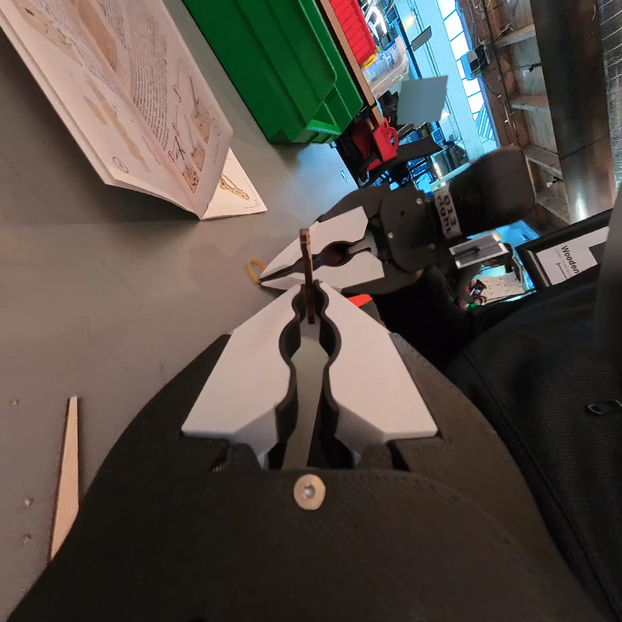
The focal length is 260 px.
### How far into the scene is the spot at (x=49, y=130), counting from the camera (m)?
0.124 metres

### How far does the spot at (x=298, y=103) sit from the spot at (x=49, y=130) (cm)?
24.3 centimetres

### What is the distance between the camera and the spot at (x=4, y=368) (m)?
0.086 metres

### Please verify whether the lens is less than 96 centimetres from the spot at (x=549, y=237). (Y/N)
Y

